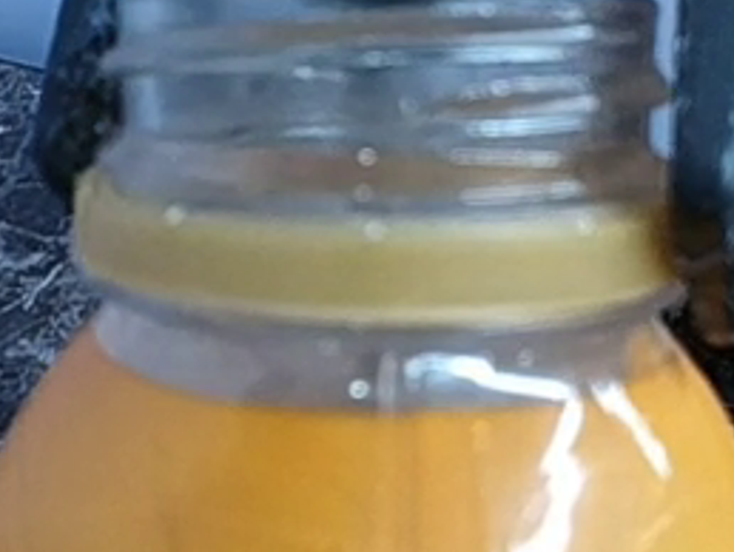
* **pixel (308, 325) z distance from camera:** 0.055m
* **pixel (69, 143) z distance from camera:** 0.069m
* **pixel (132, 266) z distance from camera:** 0.060m
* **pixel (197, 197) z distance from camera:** 0.060m
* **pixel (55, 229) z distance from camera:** 0.600m
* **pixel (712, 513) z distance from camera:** 0.063m
